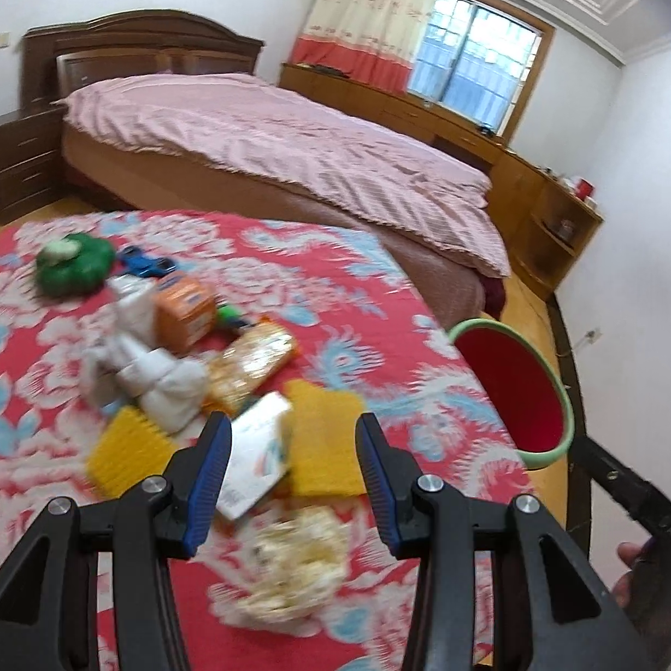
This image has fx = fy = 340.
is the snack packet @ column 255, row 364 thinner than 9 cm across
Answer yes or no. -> yes
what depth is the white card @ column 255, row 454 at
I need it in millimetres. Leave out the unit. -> 207
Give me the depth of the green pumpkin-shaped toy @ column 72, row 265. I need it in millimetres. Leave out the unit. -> 267
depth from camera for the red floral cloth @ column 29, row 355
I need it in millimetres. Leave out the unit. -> 219
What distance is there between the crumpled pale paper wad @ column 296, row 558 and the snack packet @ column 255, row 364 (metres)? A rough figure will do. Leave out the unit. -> 0.15
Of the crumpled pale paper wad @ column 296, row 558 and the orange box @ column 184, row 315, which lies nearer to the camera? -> crumpled pale paper wad
